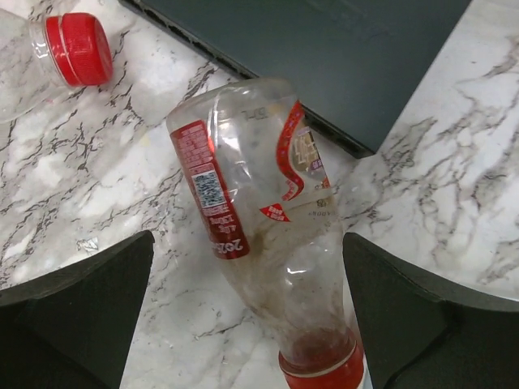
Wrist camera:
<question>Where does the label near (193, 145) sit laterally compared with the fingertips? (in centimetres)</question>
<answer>1.9 cm to the left</answer>
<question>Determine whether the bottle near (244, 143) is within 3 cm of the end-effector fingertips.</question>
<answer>No</answer>
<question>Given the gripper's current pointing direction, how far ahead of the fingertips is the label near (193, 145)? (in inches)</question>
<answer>Around 0.5 in</answer>
